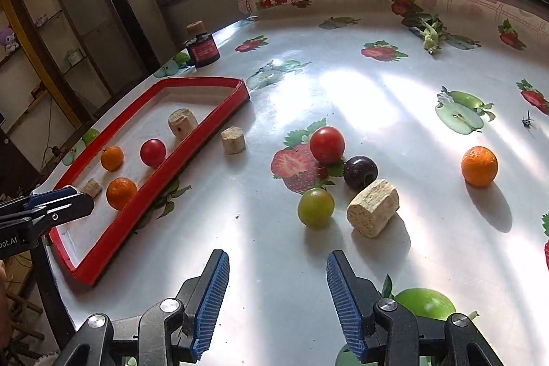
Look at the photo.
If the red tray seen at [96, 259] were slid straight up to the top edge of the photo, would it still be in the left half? yes
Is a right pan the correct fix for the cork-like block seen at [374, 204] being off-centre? yes
